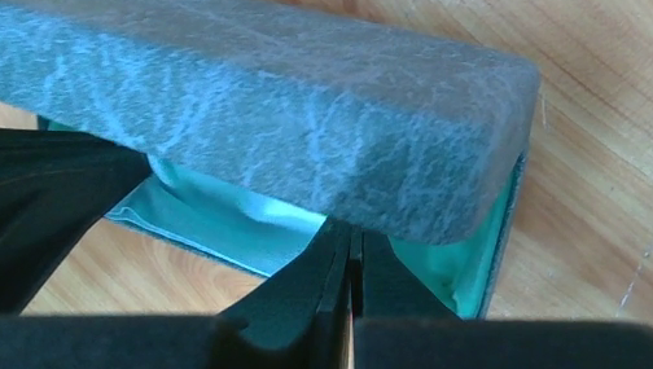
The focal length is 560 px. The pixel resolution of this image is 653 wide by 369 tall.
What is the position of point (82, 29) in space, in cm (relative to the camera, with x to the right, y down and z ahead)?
(-3.7, -2.4, 8.8)

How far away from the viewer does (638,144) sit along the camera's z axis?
13.0 cm

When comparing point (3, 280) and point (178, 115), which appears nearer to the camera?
point (178, 115)

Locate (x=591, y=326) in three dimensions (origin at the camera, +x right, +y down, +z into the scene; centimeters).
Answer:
(1.6, 0.9, 3.3)

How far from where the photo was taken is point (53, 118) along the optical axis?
0.308ft

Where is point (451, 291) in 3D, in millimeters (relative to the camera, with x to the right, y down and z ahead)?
(36, 31, 161)

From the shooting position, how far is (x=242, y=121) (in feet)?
0.254

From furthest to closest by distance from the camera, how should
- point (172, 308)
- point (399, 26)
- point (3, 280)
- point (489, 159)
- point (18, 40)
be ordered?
point (172, 308) → point (3, 280) → point (399, 26) → point (18, 40) → point (489, 159)

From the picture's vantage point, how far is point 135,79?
8.4 cm

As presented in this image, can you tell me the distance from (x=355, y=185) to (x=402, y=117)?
0.011 meters

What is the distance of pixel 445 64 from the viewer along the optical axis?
0.328 feet

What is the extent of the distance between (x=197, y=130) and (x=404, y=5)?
0.085 meters

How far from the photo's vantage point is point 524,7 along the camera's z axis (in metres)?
0.132

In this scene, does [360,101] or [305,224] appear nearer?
[360,101]

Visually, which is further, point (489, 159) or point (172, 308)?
point (172, 308)

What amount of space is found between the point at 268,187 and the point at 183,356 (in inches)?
1.80

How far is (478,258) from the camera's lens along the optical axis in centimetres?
15.1

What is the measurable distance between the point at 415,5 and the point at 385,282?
0.271 ft

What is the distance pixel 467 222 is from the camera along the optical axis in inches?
2.80

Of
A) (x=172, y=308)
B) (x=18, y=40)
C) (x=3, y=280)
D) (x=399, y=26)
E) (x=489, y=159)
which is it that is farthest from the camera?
(x=172, y=308)

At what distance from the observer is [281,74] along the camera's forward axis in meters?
0.076

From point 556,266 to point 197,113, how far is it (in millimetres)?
112

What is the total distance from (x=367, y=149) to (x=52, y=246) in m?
0.144
